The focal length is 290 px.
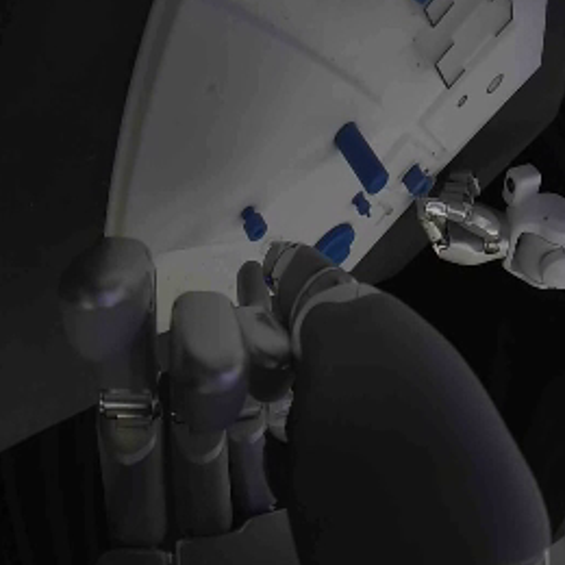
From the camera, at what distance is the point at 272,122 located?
0.134 m

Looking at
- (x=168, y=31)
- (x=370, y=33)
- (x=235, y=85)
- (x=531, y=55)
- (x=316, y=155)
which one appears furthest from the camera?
(x=531, y=55)

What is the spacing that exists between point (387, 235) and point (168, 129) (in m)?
0.399

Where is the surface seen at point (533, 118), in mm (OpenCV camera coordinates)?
(443, -263, 375)

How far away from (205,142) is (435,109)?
0.659 feet

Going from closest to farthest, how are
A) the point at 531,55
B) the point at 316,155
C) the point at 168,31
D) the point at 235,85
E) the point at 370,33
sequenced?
the point at 168,31
the point at 235,85
the point at 370,33
the point at 316,155
the point at 531,55

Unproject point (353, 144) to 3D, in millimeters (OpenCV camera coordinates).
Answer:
(39, -65, 160)

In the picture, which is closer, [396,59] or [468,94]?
[396,59]

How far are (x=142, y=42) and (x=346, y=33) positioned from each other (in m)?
0.094

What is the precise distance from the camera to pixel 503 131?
35.3cm

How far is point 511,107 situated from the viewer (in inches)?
11.68

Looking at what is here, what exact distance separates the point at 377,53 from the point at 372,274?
18.59 inches

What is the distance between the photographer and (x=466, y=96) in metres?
0.214

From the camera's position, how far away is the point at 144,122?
98mm

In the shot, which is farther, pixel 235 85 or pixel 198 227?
pixel 198 227

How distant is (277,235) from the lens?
0.775ft

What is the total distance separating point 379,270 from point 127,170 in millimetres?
554

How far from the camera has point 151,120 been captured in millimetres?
99

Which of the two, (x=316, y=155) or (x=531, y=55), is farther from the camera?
(x=531, y=55)

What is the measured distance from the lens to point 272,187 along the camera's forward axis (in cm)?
17.0

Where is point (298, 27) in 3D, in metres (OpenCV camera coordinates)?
(0.004, -0.091, 0.112)

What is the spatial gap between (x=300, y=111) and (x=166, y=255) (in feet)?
0.344

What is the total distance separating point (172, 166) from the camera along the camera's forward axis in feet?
0.394
